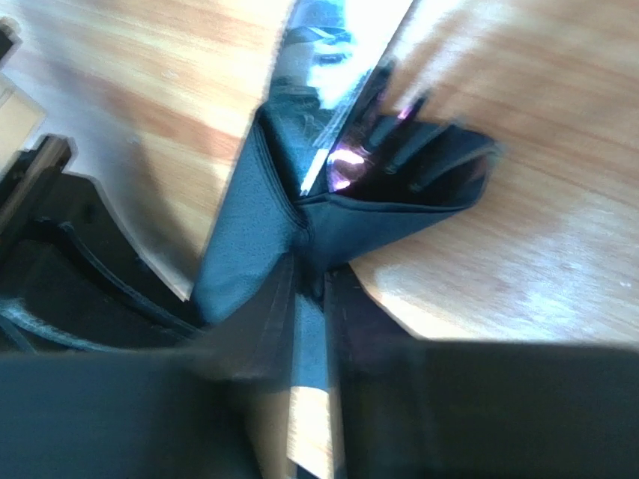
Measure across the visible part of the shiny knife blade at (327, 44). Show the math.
Physical size ≈ 2.1 cm
Edge pixels: (287, 22), (371, 68)
Apparent size = √((371 − 287)² + (68 − 22)²) = 96 px
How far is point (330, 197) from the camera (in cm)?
12.0
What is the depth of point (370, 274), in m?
0.145
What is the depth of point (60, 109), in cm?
18.9
